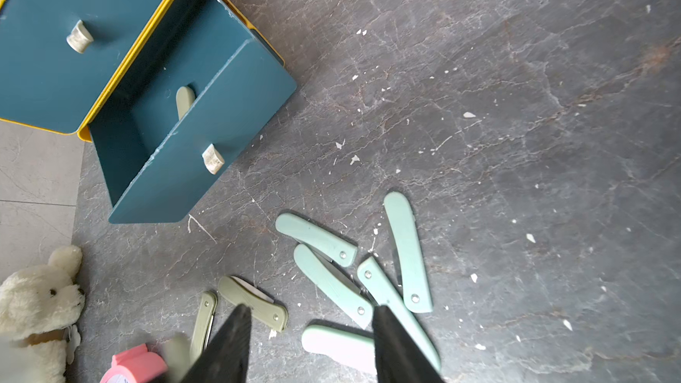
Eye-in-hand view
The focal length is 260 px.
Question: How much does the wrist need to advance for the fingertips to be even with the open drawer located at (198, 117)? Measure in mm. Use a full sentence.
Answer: The forward distance from the fingertips along the approach axis to the open drawer located at (198, 117) is 126 millimeters.

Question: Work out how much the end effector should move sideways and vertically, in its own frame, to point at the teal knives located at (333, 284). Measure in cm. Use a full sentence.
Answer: The gripper should go 1.7 centimeters to the right and 12.2 centimeters down.

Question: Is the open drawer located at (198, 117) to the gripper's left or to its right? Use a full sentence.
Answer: For alignment with the open drawer located at (198, 117), the direction of travel is left.

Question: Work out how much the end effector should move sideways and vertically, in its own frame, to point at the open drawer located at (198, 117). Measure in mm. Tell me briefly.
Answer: Shift 89 millimeters to the left and 33 millimeters up.

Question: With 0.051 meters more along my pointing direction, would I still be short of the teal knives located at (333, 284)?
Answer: yes

